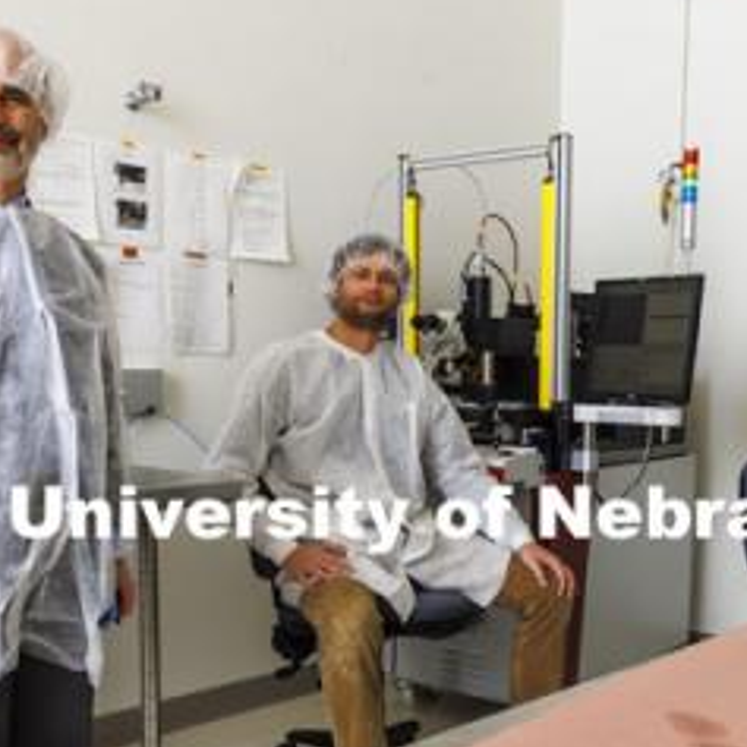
What length does the printed document on wall at (137, 304) have? 0.31m.
how wide the computer monitor is? 0.43m.
Can you tell how far the printed document on wall at (137, 304) is from the camera? 3.72m.
